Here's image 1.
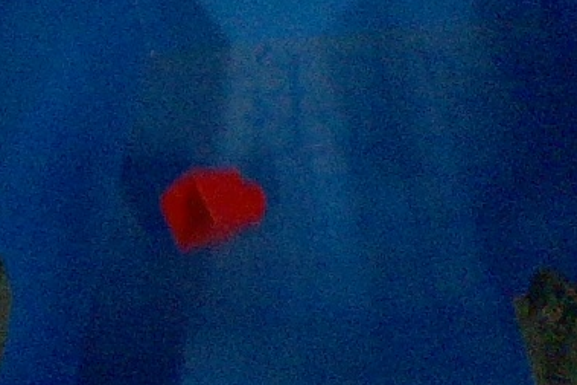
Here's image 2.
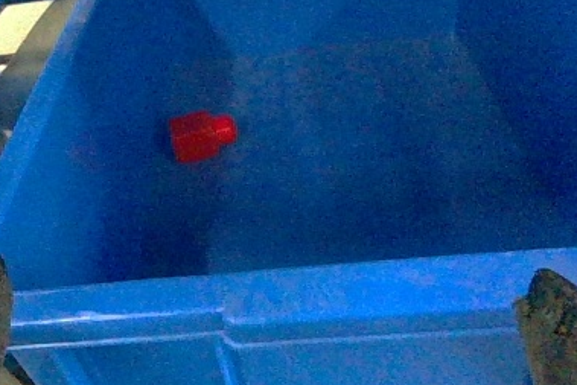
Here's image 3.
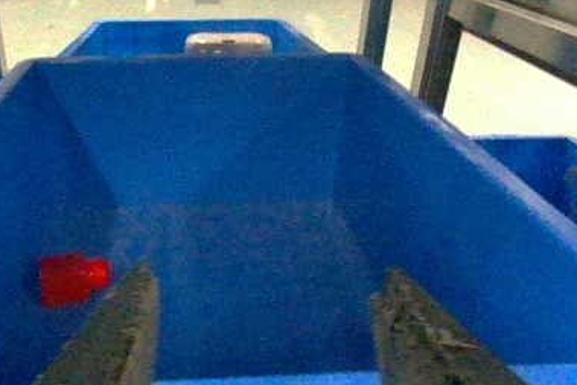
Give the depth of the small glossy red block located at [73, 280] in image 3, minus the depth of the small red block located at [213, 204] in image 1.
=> 0.149 m.
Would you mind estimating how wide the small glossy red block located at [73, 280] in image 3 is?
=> About 0.044 m.
